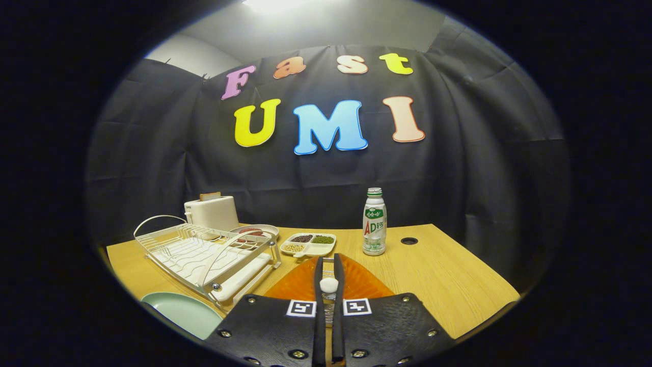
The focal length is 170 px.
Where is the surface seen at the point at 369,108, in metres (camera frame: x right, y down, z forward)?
(0.183, -0.453, 0.707)

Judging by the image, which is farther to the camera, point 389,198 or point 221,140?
point 221,140

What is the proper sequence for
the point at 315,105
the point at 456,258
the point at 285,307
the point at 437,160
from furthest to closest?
1. the point at 315,105
2. the point at 437,160
3. the point at 456,258
4. the point at 285,307

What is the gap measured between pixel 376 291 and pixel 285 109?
0.906 m

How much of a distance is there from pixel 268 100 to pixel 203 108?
55.3 centimetres

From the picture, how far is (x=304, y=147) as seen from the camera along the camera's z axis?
75.1 cm

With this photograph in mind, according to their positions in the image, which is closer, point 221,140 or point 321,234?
point 321,234

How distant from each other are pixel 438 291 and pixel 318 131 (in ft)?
2.615

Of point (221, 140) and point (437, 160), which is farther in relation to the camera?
point (221, 140)

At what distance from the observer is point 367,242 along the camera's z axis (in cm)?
40.2

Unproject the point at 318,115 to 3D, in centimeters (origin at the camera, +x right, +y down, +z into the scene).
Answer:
(-6.2, -41.3, 73.5)

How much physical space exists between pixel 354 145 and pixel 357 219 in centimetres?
38.5

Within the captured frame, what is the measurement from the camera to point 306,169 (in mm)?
758

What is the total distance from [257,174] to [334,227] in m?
0.483

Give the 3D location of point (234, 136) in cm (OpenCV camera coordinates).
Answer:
(-54.7, -34.4, 78.0)

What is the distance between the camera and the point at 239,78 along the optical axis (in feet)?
2.456

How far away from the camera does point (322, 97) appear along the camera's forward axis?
0.728 metres

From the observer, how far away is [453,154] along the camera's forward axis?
630 mm

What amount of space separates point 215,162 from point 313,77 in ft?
2.592

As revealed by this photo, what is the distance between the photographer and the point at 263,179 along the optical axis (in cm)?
78.2

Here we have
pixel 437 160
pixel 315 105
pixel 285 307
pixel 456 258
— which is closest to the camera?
pixel 285 307

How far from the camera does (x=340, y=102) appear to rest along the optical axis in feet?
2.361

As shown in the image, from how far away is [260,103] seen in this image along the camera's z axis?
760 millimetres
